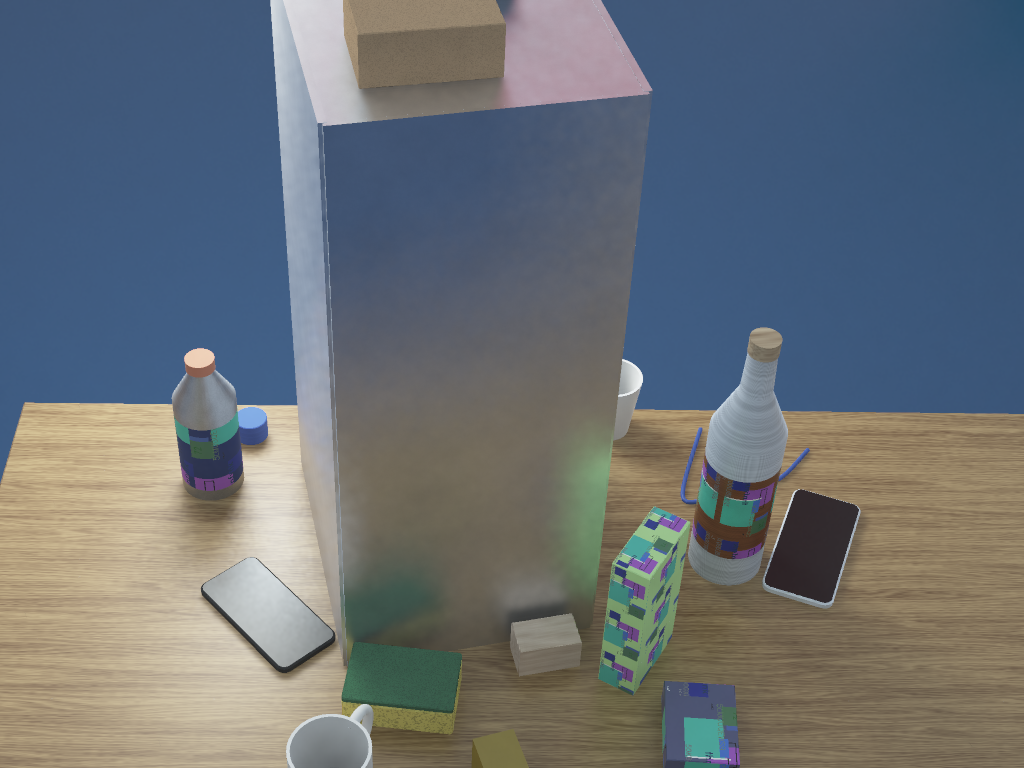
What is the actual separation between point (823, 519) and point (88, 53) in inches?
98.02

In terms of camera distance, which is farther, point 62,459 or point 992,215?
point 992,215

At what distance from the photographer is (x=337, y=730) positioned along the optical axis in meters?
1.43

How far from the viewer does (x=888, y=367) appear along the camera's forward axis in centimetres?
294.0

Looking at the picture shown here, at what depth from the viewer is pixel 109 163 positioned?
3326 millimetres

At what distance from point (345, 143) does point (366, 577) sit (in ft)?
1.55

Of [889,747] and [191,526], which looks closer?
[889,747]

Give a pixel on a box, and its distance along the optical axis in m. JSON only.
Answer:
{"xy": [643, 599], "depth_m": 1.450}

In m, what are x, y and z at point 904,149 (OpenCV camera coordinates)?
(0.851, -0.508, 3.484)

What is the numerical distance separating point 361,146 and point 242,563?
2.018 ft

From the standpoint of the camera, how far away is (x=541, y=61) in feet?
4.01

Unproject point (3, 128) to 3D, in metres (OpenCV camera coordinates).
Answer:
(-1.078, -0.542, 3.406)

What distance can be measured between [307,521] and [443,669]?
270 mm

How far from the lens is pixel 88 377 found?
2.83 metres

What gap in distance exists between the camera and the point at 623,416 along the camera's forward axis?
1.78 m

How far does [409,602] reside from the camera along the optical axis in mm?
1511

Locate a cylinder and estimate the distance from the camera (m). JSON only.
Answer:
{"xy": [252, 425], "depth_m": 1.763}

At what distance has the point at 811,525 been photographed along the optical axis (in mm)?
1708

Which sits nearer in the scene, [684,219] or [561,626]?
[561,626]
